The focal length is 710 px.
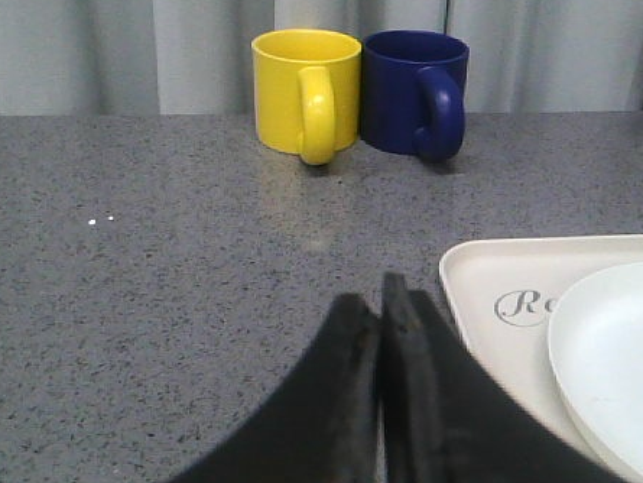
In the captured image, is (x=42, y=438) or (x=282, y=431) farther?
(x=42, y=438)

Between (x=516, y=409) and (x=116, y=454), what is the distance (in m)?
0.279

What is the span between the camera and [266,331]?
0.392m

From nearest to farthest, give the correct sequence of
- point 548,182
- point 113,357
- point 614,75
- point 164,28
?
point 113,357
point 548,182
point 164,28
point 614,75

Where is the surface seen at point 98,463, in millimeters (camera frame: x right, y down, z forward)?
(-94, 94, 323)

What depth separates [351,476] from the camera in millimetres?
72

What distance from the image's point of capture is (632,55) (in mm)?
634

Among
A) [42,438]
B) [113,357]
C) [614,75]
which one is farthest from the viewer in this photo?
[614,75]

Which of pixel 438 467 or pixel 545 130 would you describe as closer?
pixel 438 467

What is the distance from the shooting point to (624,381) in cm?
35.5

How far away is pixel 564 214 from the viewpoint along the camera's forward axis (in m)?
0.499

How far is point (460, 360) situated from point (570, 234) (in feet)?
1.349

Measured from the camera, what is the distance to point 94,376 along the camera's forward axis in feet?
1.204

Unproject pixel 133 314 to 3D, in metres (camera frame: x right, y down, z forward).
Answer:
(-0.103, 0.039, 0.407)

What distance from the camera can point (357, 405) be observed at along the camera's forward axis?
86 millimetres

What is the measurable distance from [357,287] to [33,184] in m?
0.263

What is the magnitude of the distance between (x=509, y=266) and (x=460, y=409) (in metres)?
0.374

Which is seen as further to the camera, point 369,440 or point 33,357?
point 33,357

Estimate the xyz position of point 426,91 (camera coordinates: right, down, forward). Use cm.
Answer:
(8.1, -11.5, 53.2)

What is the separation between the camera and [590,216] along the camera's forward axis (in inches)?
19.57

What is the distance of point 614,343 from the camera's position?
37.9cm

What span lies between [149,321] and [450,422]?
34.2 cm

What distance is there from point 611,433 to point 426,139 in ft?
0.932
